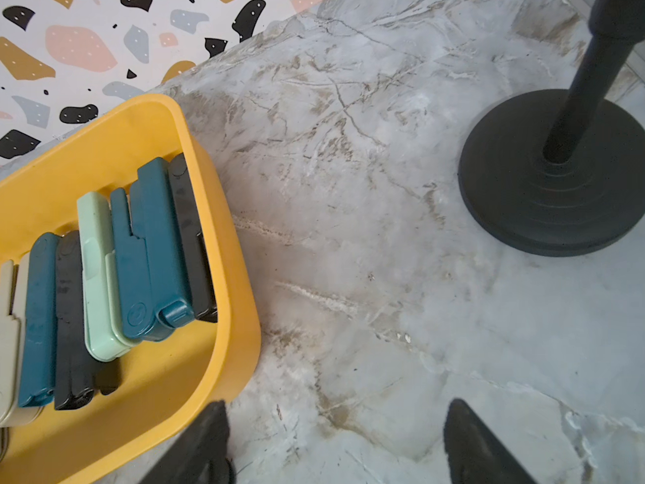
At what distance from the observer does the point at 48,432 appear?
0.280 m

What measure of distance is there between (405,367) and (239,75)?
1.051ft

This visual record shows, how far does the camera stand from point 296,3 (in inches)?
15.00

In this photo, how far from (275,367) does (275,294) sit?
49 millimetres

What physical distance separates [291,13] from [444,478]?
0.441 meters

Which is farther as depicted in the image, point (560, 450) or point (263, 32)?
point (263, 32)

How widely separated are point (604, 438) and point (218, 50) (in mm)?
481

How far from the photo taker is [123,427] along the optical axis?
26.0cm

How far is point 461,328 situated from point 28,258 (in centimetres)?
38.5

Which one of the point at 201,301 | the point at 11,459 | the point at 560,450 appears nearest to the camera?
the point at 560,450

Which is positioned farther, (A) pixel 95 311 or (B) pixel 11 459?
(B) pixel 11 459

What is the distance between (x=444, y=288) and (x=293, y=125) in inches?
7.64

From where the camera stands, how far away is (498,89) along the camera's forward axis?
25.5 cm

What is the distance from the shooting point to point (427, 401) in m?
0.202

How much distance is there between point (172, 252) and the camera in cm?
25.9

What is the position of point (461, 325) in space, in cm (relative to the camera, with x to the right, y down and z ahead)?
(8.9, 5.0, 20.9)

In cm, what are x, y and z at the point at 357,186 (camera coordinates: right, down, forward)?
(2.9, -4.3, 26.7)

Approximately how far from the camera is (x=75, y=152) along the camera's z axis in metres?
0.292

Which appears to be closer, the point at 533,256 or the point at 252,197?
the point at 533,256

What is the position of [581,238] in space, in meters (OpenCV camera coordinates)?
(0.155, -0.002, 0.190)

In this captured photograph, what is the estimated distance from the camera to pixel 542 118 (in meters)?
0.217

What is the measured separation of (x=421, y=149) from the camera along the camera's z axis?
259mm

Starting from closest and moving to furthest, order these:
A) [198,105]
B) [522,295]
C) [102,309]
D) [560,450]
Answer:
[560,450] < [522,295] < [102,309] < [198,105]
